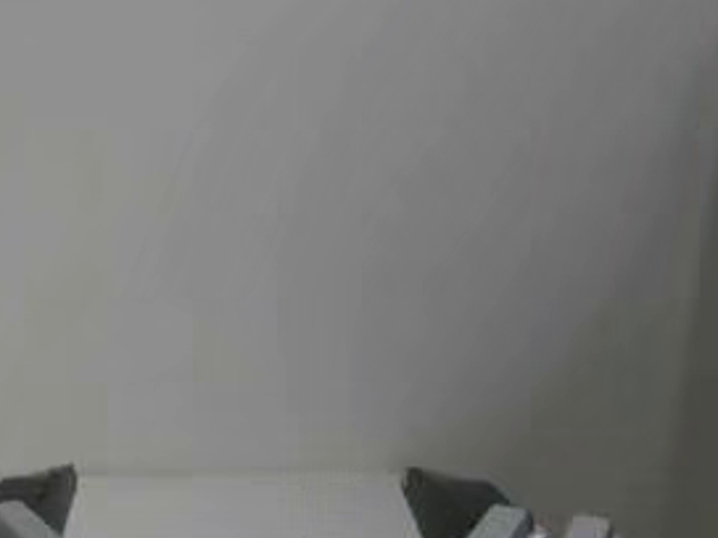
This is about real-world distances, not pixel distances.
line length the spot at pixel (307,512) to the spot at pixel (629,265) - 30.8 cm.
distance from camera to the spot at pixel (510,27) - 64.5 cm.
estimated depth of the spot at pixel (629,265) - 69.8 cm.
the spot at pixel (307,151) camera distance - 62.6 cm.
